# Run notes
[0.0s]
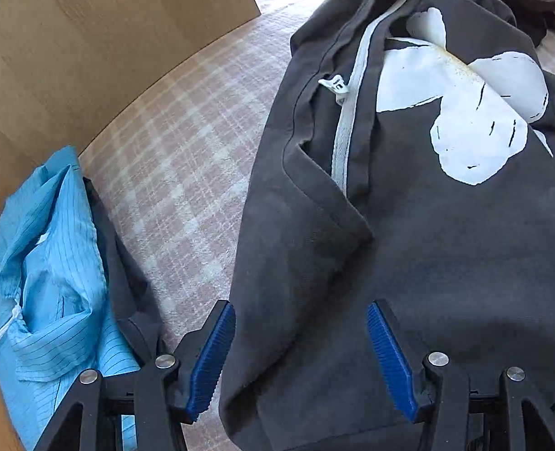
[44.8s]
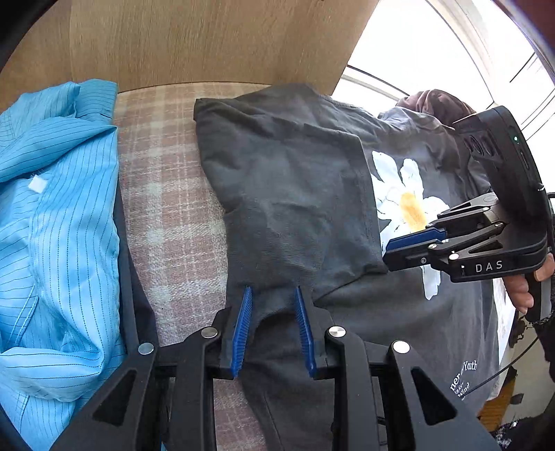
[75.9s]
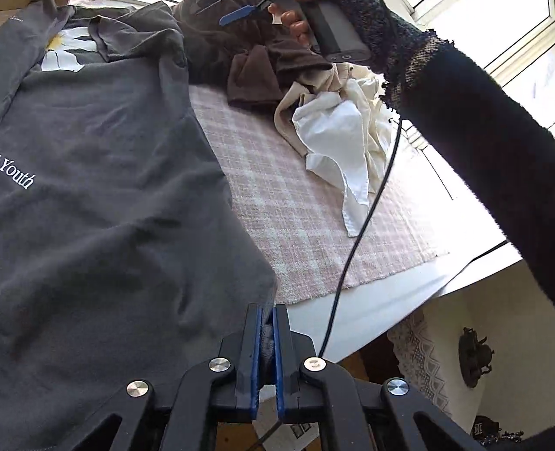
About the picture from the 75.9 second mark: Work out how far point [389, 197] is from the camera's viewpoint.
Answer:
55.9cm
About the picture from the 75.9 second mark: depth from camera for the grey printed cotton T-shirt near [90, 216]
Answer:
15.2cm
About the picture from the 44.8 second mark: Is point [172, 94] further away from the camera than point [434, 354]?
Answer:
Yep
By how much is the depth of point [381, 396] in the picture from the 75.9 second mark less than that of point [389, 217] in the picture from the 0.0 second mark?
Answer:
6.0cm
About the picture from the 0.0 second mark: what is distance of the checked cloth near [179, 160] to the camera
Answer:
18.7cm
